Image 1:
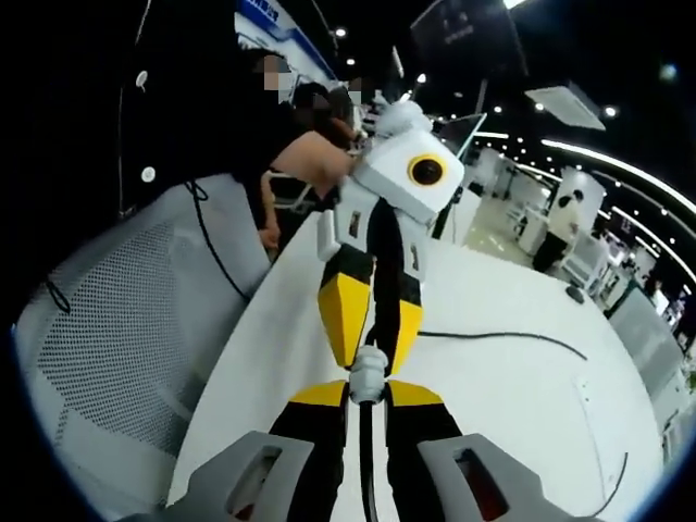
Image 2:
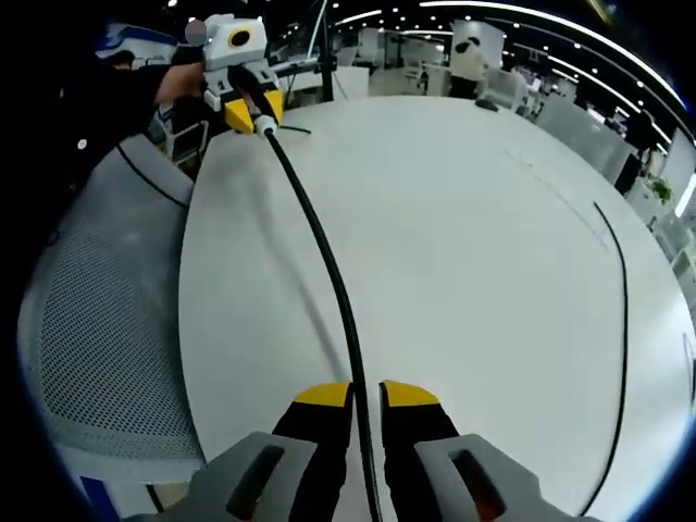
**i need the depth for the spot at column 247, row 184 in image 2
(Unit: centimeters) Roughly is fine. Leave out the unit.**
29

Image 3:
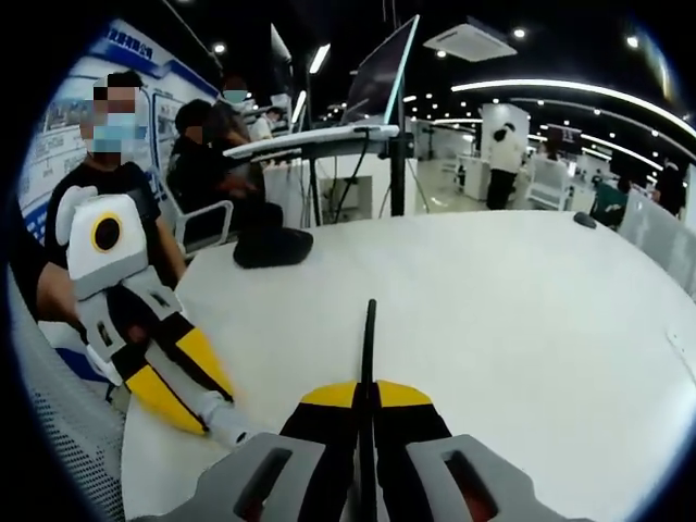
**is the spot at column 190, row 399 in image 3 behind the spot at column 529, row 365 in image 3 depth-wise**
no

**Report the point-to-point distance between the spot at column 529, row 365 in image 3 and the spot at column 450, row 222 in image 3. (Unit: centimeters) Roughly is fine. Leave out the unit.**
29

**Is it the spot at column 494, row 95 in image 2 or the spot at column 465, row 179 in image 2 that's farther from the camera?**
spot at column 494, row 95 in image 2

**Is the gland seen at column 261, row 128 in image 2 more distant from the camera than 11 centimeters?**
yes

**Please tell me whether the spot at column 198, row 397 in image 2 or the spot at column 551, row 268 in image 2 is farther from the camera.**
spot at column 551, row 268 in image 2

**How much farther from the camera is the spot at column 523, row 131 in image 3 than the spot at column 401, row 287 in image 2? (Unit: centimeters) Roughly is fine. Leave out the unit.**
331

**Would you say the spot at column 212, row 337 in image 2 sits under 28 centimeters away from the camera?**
yes

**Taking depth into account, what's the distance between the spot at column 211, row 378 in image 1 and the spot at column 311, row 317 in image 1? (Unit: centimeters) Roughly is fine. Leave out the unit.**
15

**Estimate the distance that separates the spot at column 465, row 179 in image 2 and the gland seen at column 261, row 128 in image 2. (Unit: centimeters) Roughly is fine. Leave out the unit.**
27

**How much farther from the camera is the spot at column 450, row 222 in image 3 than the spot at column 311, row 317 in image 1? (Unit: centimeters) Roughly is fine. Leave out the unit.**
7

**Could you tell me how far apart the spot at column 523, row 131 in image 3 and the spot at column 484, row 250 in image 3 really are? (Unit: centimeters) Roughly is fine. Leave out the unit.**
581

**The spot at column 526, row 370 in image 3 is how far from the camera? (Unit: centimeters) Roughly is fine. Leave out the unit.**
12

